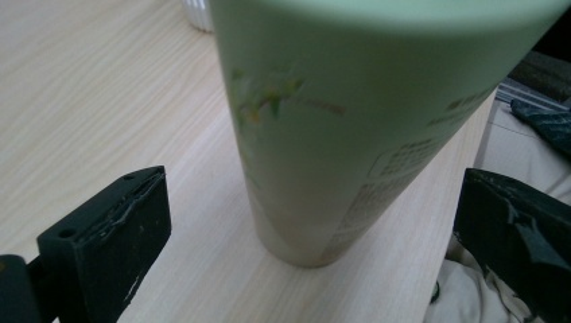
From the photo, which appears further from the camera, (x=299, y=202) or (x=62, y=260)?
(x=299, y=202)

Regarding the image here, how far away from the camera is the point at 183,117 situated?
26.3 cm

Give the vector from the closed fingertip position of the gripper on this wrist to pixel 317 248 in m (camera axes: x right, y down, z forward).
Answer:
(0.007, 0.040, 0.043)

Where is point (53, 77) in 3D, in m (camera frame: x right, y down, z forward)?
(-0.228, -0.082, 0.285)

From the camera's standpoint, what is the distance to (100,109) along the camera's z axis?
0.870 feet

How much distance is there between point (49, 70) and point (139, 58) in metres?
0.087

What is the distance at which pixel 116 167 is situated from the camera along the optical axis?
0.235m

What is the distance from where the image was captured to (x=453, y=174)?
0.780 feet

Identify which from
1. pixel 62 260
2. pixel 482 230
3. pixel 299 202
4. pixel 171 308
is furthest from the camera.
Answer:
pixel 171 308

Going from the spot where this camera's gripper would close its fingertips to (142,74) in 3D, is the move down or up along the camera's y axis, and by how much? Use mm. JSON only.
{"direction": "up", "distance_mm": 93}

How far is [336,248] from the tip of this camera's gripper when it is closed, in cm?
6.5

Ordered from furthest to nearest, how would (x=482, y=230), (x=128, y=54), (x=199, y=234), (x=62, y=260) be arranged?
(x=128, y=54) > (x=199, y=234) > (x=482, y=230) > (x=62, y=260)

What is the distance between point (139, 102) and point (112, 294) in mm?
243

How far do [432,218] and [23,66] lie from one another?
1.328 feet

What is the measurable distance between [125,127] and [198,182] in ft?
0.295

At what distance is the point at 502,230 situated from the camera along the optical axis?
0.235ft

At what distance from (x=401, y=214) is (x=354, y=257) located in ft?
0.167

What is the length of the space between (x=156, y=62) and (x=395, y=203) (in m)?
0.266

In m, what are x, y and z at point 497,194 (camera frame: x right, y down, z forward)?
(0.054, 0.009, 0.073)

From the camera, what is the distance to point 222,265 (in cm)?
19.8

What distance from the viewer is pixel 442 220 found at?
218mm

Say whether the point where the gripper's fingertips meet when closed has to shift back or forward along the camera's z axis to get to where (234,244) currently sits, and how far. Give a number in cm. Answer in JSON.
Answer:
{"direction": "forward", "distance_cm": 9.3}

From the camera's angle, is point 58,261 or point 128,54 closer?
point 58,261

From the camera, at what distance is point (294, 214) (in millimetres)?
120

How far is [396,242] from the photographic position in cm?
20.8

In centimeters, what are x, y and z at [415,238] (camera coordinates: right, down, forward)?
(9.5, 5.6, 21.0)

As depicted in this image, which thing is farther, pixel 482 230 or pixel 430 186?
pixel 430 186
